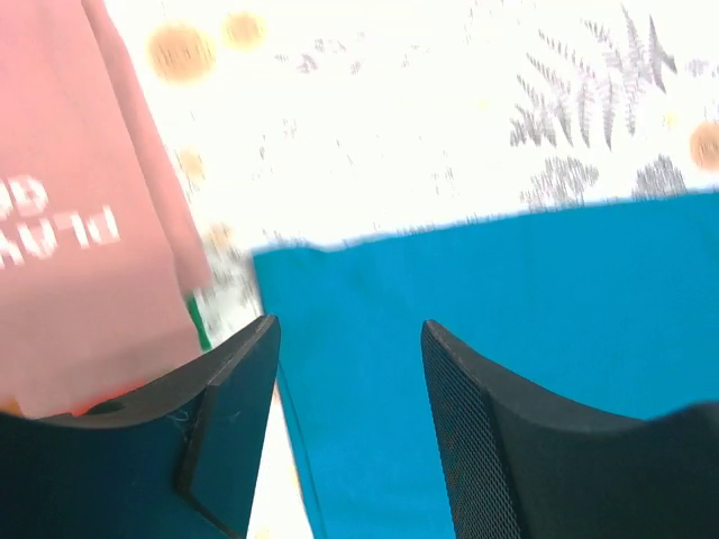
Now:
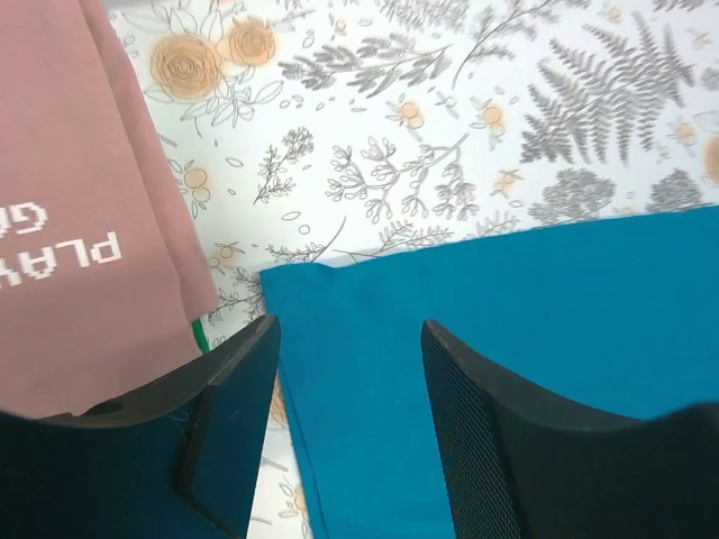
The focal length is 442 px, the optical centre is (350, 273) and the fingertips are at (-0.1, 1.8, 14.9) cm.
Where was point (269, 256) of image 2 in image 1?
[262, 239]
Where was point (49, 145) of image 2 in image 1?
[48, 124]
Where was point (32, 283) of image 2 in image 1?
[34, 265]
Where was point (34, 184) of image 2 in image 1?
[33, 160]
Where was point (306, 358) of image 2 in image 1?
[299, 342]
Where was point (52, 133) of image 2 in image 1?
[50, 113]
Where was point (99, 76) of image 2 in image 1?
[97, 65]
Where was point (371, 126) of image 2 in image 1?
[360, 110]
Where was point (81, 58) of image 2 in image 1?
[80, 47]
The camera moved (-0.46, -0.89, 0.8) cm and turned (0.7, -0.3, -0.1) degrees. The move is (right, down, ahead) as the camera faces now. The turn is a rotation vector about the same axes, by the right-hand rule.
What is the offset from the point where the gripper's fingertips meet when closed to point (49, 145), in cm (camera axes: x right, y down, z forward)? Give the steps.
In image 1: (48, 124)
Lens distortion: small
Without the rotation = (48, 124) rotated by (-0.7, 0.3, 0.1) degrees = (53, 130)
Disparity in y = 130 - 145 = -15 px
Pixels from centre = 130 - 273 = -143 px
Depth = (focal length * move down - pixels from centre * move ahead) / disparity = (442 * (-0.89) - (-143) * 0.8) / (-15) = (-393.38 - (-114.4)) / (-15) = -278.98 / (-15) = 18.6 cm
Right of the camera ~ -12.8 cm
Down from the camera ~ -5.5 cm
From the fingertips = (right, down, depth) - fingertips = (-12.8, -5.5, 18.6) - (-0.1, 1.8, 14.9) = (-12.7, -7.3, 3.7) cm
Between the fingers? no
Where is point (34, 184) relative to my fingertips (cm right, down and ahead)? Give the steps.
In image 1: (33, 160)
Lens distortion: too large to triangulate
Depth by eye ~ 18.8 cm
Right of the camera ~ -13.7 cm
Down from the camera ~ -3.8 cm
From the fingertips = (right, down, depth) - fingertips = (-13.7, -3.8, 18.8) - (-0.1, 1.8, 14.9) = (-13.6, -5.6, 3.9) cm
Between the fingers? no
